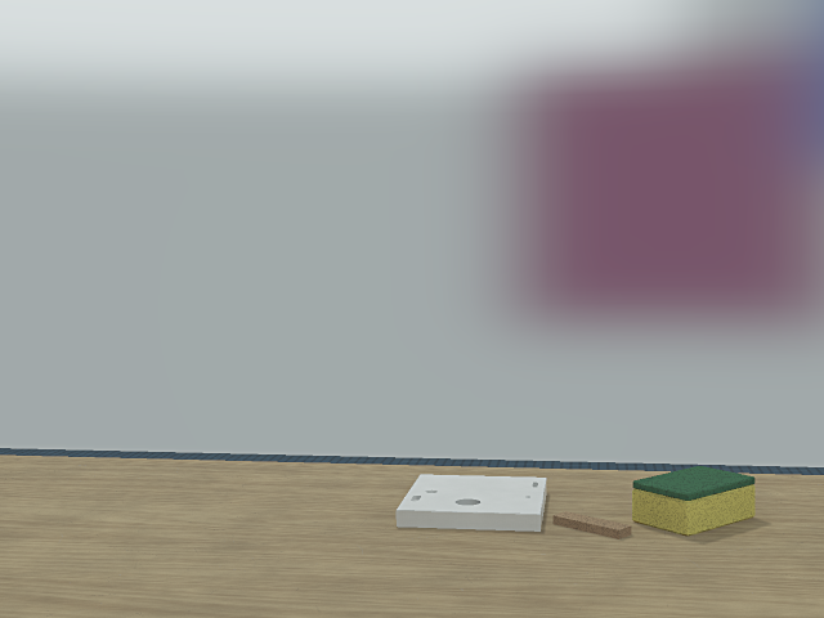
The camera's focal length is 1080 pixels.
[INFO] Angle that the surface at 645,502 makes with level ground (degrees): 90
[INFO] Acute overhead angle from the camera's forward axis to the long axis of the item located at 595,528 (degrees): 45
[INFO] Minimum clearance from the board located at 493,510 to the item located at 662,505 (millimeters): 72
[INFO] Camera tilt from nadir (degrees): 86
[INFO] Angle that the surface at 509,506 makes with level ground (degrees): 0
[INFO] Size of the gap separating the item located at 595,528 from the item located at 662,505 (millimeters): 27
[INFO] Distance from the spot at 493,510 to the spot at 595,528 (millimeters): 81
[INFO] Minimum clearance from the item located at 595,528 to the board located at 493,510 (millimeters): 9
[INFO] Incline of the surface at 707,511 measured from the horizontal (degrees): 90
